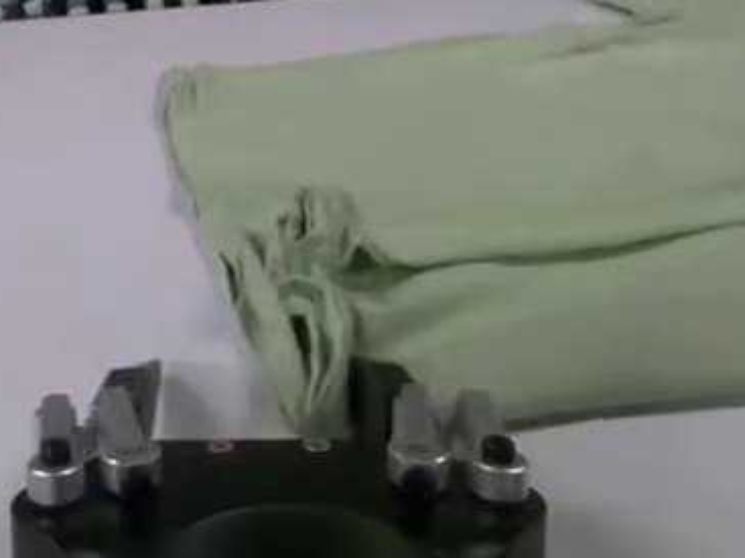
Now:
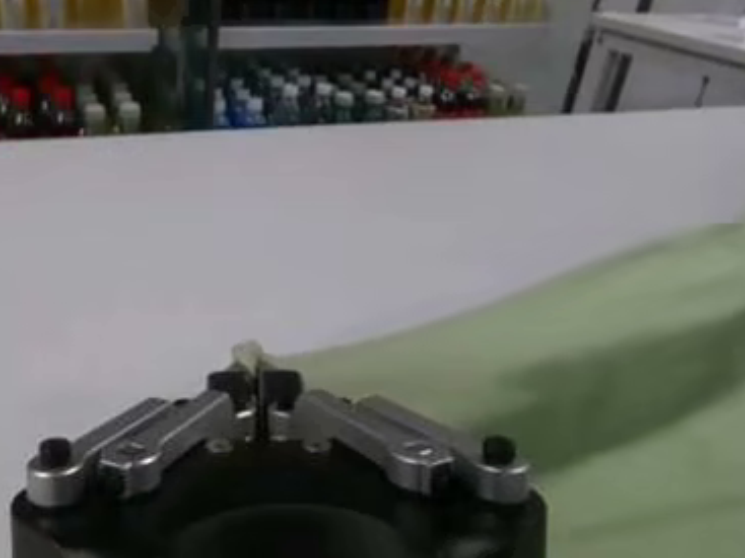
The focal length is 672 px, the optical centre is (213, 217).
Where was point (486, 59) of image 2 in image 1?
out of view
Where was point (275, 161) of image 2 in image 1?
[470, 17]
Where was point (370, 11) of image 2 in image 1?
out of view
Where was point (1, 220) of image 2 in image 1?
[192, 72]
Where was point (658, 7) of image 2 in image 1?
out of view
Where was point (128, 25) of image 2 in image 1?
out of view
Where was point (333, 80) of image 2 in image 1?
out of view
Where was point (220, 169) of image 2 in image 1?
[408, 26]
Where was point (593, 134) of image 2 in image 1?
out of view
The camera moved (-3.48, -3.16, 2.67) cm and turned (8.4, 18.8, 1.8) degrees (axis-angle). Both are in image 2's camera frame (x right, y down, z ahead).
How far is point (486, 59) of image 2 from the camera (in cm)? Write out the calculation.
Match in image 1: out of view, so can't triangulate
Estimated depth: about 189.1 cm
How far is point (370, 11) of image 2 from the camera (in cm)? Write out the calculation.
Match in image 1: out of view, so can't triangulate
Estimated depth: about 142.9 cm
